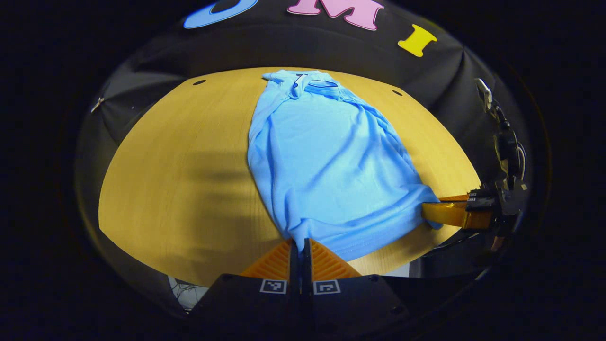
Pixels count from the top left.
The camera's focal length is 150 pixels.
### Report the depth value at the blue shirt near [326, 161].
8.1 in

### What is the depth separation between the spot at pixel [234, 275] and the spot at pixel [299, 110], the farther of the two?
8.2 in

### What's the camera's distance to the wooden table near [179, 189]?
6.0 in

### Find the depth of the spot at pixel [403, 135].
11.4 in

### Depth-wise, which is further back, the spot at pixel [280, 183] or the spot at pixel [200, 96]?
the spot at pixel [200, 96]

